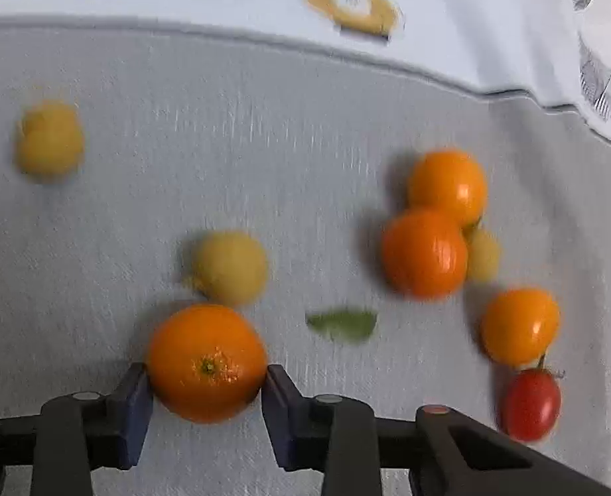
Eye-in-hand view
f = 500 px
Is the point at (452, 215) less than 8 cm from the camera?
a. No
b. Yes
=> a. No
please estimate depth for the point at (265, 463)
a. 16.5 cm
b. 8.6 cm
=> a. 16.5 cm
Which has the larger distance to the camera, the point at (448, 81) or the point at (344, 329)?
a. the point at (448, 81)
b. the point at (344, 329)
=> a. the point at (448, 81)
